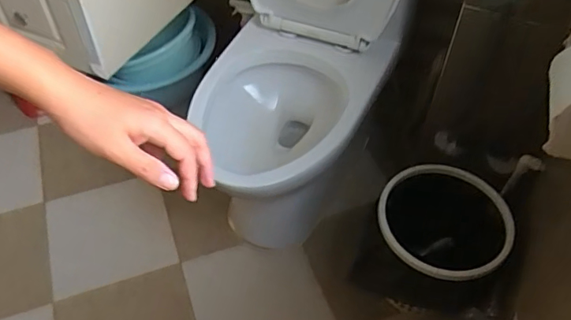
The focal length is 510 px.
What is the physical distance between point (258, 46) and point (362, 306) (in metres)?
0.634

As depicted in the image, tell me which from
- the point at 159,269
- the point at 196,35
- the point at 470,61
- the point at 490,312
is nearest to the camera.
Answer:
the point at 490,312

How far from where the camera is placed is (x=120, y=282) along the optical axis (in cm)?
121.2

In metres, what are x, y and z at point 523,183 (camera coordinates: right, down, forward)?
(0.502, 0.049, 1.063)

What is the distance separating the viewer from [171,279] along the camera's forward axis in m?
1.211

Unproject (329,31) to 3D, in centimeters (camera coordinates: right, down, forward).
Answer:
(9.6, -28.2, 111.0)

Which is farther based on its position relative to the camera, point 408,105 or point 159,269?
point 408,105

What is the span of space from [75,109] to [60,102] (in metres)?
0.012

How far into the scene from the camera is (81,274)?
1227 mm

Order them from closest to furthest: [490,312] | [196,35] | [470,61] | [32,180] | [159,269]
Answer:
[490,312]
[470,61]
[159,269]
[32,180]
[196,35]

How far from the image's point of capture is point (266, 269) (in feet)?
3.981

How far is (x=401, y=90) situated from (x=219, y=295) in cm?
77.4

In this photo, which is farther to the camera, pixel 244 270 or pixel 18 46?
pixel 244 270

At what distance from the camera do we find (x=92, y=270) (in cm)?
123.5

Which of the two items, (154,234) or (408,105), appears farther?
(408,105)

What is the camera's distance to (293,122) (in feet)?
3.934

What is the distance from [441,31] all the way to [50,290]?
115.7 cm

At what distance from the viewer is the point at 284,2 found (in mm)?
1110

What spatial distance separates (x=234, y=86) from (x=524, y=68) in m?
0.617

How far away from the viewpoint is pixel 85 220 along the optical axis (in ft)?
4.344

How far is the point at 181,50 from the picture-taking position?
1.521 m

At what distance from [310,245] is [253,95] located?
0.379 meters

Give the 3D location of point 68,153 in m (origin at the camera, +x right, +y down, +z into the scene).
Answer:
(-0.615, -0.019, 1.447)
